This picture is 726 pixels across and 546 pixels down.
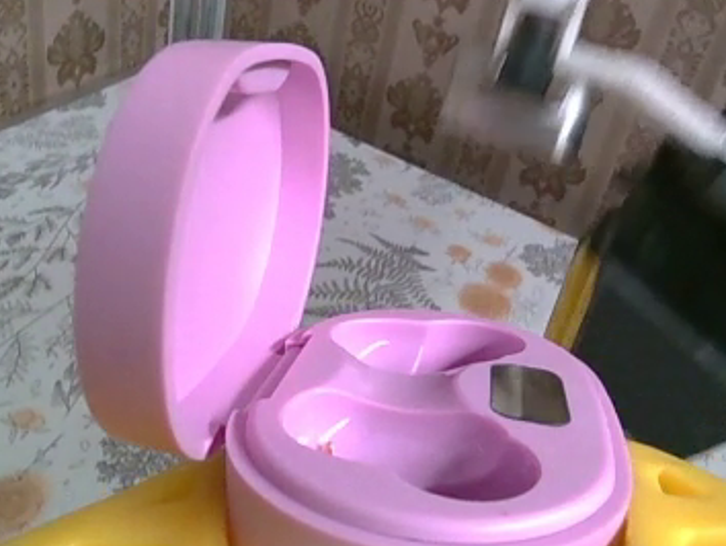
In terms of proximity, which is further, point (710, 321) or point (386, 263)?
point (386, 263)

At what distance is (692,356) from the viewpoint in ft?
0.660

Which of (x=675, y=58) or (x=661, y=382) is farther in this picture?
(x=675, y=58)

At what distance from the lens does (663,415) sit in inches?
8.16

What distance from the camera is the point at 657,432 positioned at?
0.209m

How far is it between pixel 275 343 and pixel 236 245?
0.013 metres

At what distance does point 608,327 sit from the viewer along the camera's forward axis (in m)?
0.205

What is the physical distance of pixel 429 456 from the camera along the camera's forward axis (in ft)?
0.269

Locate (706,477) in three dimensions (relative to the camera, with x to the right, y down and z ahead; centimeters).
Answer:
(3.6, 2.1, 8.3)

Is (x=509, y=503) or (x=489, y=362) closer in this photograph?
(x=509, y=503)

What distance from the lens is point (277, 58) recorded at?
8.1cm

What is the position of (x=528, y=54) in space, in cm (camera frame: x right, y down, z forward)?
(4.3, -5.7, 20.3)

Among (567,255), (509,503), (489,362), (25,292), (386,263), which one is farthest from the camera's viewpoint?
(567,255)

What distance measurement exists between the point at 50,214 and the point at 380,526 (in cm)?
56.2

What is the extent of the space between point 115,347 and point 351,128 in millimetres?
771

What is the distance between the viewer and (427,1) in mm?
707

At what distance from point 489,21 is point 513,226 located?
18.5cm

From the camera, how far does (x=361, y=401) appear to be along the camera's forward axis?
0.279ft

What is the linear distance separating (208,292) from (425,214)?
1.901 ft

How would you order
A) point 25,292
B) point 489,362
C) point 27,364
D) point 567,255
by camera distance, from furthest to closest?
point 567,255
point 25,292
point 27,364
point 489,362

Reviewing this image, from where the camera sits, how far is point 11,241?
1.789 feet

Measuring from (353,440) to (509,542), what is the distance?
0.023m

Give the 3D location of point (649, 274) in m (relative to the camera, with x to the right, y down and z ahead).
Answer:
(0.074, 0.000, 0.203)
